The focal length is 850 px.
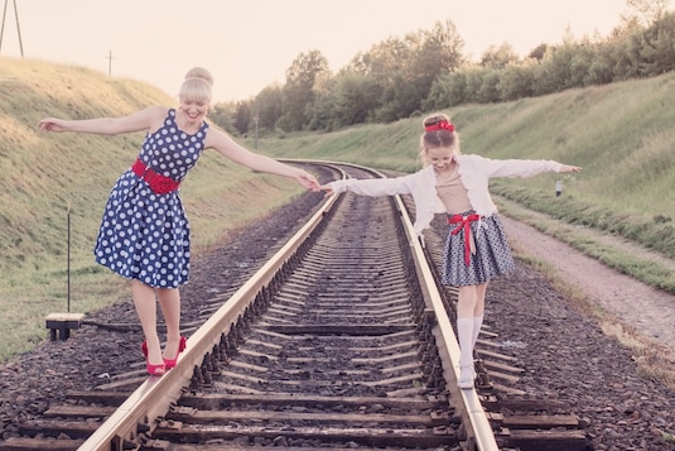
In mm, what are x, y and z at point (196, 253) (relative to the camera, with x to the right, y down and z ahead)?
(-1971, 387, 11855)

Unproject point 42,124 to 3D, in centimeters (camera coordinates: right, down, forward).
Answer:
(-152, -52, 435)

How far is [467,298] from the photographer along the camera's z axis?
469 cm

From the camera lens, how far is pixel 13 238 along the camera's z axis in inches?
474

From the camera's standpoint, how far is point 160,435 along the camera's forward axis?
3.92 m

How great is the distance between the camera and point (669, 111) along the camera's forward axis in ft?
84.6

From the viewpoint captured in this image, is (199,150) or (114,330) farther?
(114,330)

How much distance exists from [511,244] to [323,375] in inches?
372

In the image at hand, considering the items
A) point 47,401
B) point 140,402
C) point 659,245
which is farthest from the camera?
point 659,245

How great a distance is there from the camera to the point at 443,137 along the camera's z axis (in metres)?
4.48

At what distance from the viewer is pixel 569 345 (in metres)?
6.52

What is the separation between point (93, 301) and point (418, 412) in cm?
498

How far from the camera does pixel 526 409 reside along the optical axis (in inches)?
178

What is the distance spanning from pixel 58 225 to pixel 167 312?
376 inches

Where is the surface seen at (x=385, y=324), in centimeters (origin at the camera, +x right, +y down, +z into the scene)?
(37, 75, 652)

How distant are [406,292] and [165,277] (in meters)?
3.81

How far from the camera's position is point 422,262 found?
8.45 m

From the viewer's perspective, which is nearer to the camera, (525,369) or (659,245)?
(525,369)

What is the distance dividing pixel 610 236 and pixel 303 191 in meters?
13.0

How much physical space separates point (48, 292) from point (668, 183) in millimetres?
13812

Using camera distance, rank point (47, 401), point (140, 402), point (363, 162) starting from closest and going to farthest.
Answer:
point (140, 402), point (47, 401), point (363, 162)

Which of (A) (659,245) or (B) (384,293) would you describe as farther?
(A) (659,245)

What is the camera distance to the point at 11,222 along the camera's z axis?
12405 millimetres
